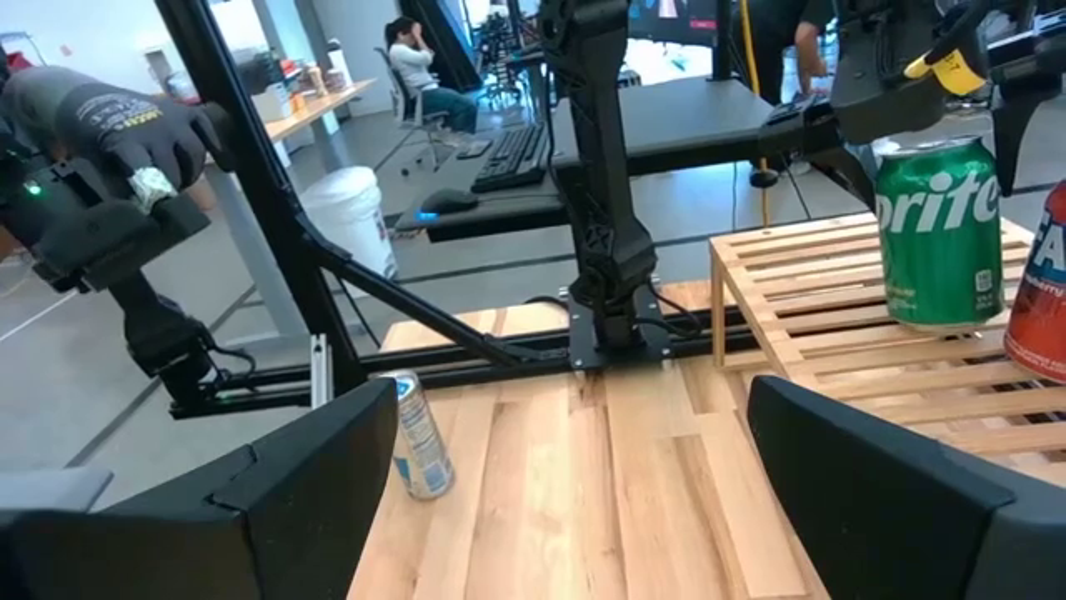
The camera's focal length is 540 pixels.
Operator: How long is the can seen at x=938, y=234 at its longest point?
Robot: About 12.0 centimeters.
